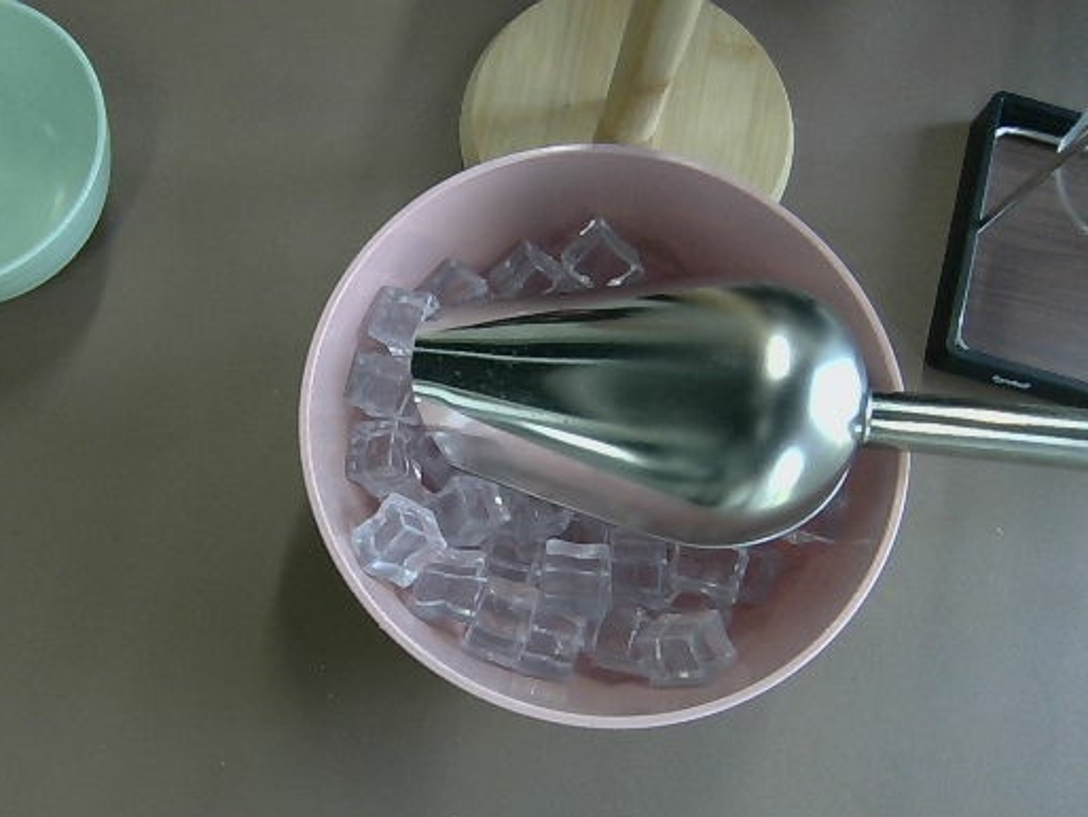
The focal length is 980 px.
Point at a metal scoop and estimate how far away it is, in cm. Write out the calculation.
Position in the image: (703, 413)
Endpoints: (749, 287), (770, 538)
Size in pixels = √((770 − 749)² + (538 − 287)²) = 252 px
Physical size ≈ 8.0 cm
Distance = focal length × physical size ÷ size in pixels = 980 × 8.0 ÷ 252 = 31.1 cm
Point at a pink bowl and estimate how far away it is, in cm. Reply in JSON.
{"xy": [684, 212], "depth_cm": 35.6}
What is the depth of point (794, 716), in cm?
39.2
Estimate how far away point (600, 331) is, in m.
0.316
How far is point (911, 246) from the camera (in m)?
0.441
